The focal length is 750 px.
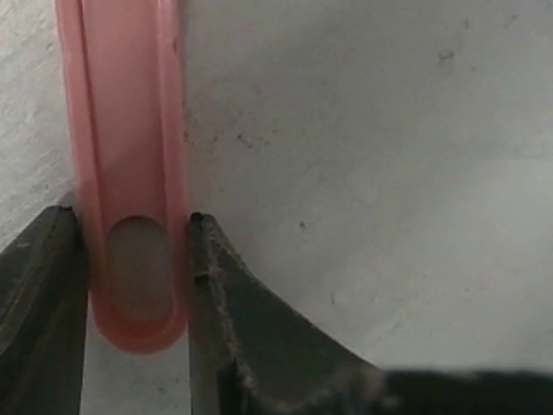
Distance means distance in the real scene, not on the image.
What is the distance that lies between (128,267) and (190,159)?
26 millimetres

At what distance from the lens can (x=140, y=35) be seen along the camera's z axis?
137 millimetres

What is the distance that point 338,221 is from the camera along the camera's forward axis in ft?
0.512

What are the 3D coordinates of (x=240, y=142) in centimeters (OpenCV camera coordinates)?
(-0.8, -1.3, 14.8)

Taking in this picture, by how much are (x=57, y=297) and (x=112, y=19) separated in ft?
0.185

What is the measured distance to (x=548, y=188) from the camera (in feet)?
0.528

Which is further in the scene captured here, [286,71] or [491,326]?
[491,326]

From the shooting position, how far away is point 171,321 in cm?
15.4

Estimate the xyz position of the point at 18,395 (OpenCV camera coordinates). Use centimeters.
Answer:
(-2.9, 2.1, 8.2)

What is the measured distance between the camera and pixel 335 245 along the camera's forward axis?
158mm

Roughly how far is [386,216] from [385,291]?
0.054 ft

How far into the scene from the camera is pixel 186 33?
5.51 inches

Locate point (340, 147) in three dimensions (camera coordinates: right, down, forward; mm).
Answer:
(12, -12, 151)

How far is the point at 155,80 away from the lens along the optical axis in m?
0.140

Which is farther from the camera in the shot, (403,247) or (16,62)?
(403,247)

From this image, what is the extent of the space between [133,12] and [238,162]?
3.6 centimetres

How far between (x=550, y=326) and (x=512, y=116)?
4.7 centimetres

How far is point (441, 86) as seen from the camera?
0.151 meters

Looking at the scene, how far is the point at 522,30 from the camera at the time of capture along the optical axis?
0.492ft

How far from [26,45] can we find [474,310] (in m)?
0.107

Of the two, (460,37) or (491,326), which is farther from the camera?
(491,326)
